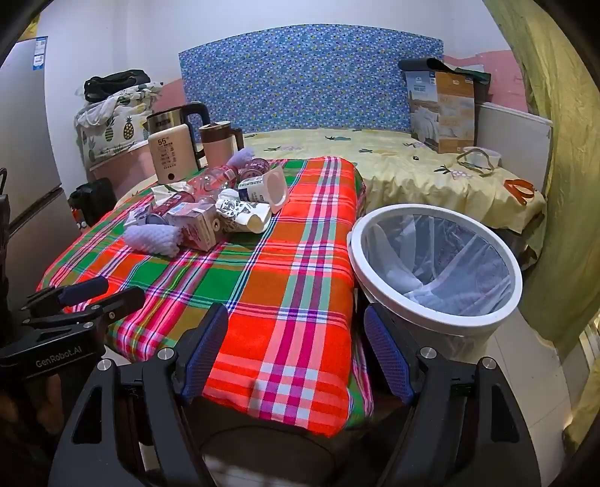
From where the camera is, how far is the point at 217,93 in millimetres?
1346

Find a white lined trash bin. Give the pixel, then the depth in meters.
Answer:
[435, 270], 0.362 meters

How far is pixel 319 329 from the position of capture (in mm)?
182

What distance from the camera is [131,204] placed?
48.1cm

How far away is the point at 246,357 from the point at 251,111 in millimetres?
1671

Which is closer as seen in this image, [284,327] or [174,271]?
[284,327]

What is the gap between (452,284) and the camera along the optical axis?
1.065 ft

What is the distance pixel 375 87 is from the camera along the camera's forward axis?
3.985 feet

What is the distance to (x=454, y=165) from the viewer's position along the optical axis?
2.626 ft

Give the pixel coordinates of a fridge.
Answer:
(26,150)

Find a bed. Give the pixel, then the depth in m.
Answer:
(413, 176), 0.668 m

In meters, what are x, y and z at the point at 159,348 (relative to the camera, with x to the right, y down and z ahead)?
(-0.116, 0.087, 0.164)

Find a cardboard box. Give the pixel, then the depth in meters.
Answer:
[443,112], 0.902 meters

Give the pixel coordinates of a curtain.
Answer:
(563,187)

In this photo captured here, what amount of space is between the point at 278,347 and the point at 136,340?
138 mm

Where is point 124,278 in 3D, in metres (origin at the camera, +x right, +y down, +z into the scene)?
(-0.225, 0.039, 0.248)

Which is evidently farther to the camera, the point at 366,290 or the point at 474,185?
the point at 474,185

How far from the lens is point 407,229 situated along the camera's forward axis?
34.7 centimetres

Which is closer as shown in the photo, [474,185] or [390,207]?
[390,207]

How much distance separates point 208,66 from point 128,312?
1824 millimetres

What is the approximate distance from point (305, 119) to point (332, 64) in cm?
45.8

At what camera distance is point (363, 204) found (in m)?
0.60
